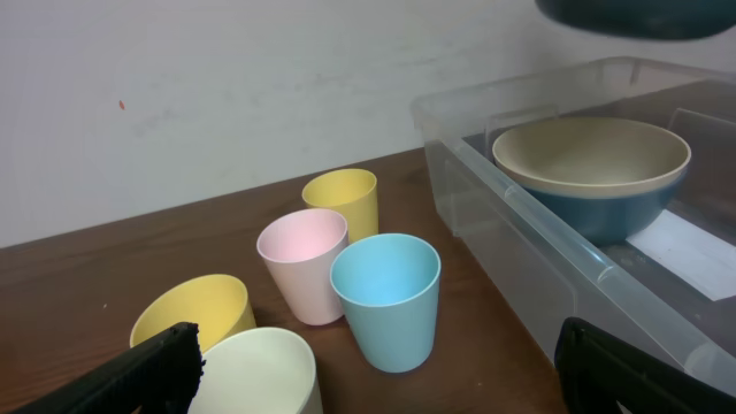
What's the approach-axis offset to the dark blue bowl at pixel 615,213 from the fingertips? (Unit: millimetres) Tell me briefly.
About 213 mm.
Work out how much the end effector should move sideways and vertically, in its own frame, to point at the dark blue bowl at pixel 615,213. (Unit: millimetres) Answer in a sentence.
Move the gripper 210 mm to the right and 72 mm down.
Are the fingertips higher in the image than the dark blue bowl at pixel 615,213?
No.
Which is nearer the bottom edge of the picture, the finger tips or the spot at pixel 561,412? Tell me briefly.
The spot at pixel 561,412 is closer to the bottom edge than the finger tips.
